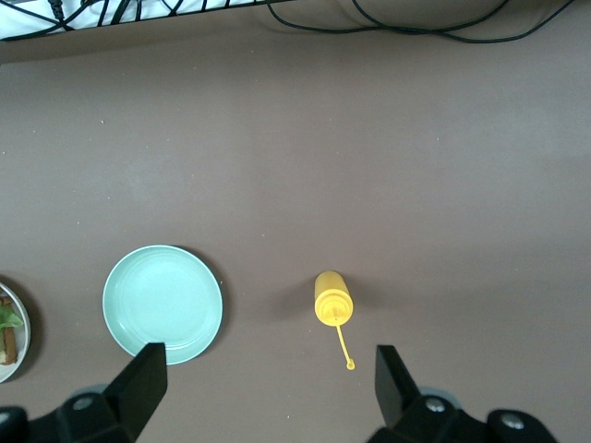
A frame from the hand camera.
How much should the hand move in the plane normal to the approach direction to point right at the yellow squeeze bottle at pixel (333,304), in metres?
0.057 to the right and 0.070 down
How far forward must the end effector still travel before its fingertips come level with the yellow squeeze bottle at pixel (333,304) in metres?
0.265
